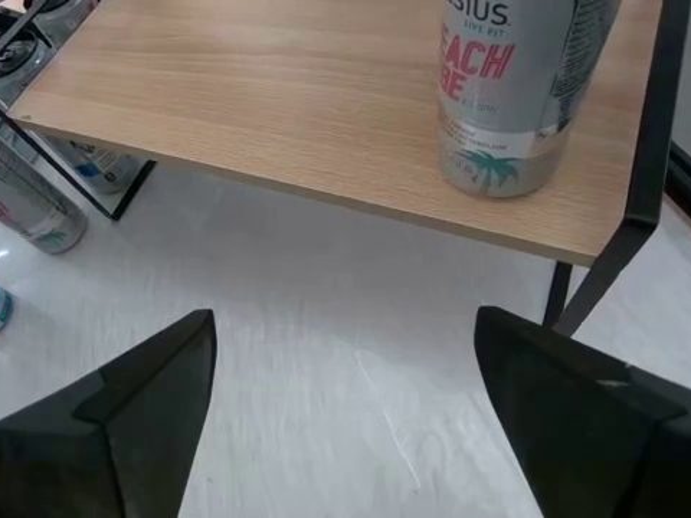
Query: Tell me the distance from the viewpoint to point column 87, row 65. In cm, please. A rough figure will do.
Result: Roughly 33 cm from the viewpoint.
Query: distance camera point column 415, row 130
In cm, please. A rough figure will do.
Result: The depth is 26 cm.
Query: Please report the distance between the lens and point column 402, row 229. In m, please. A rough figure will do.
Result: Point column 402, row 229 sits about 0.41 m away.
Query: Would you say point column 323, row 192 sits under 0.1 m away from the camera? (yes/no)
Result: No.
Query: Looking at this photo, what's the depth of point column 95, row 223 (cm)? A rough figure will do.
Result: That's 46 cm.
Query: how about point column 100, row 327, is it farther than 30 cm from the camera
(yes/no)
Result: Yes.
